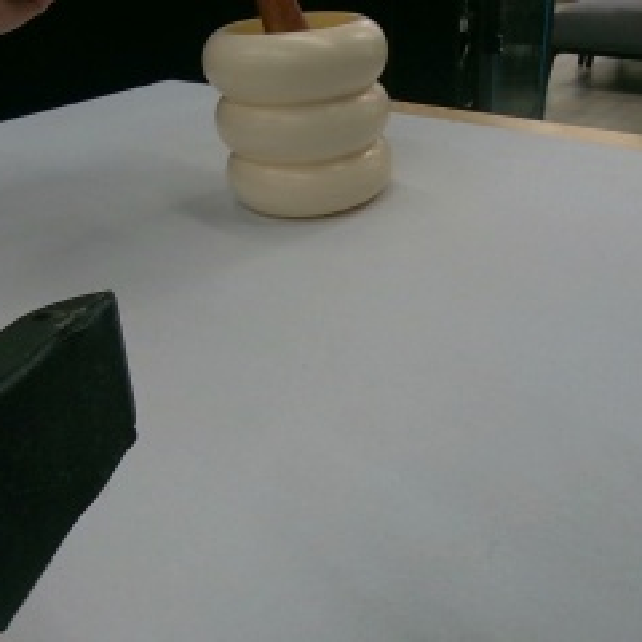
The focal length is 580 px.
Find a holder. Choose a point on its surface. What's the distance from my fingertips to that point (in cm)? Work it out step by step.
Where the fingertips would meet: at (422, 354), depth ≈ 11.2 cm
Holder: at (303, 113), depth ≈ 30.6 cm
Ahead = object depth - fingertip depth = 30.6 - 11.2 = 19.4 cm
Right of the fingertips ≈ -4.7 cm
Down from the fingertips ≈ -11.6 cm
Distance = √(ahead² + right² + down²) = √(19.4² + (-4.7)² + (-11.6)²) = 23.1 cm
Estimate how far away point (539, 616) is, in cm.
14.1
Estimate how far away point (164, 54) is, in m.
0.982
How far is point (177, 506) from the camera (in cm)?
17.6
